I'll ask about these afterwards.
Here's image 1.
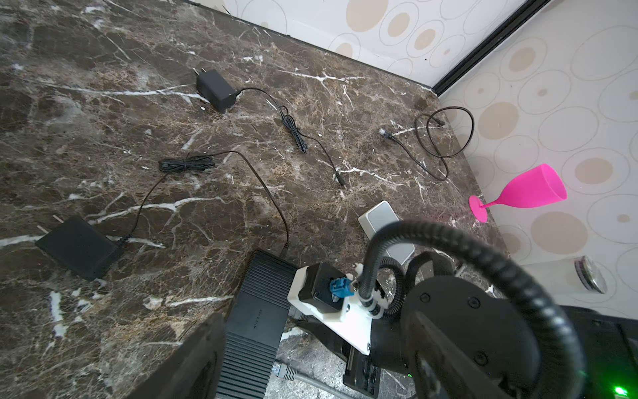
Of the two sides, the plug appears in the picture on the left.
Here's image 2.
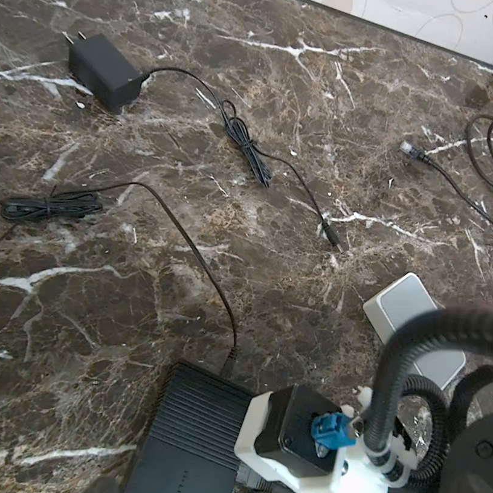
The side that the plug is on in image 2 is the left.
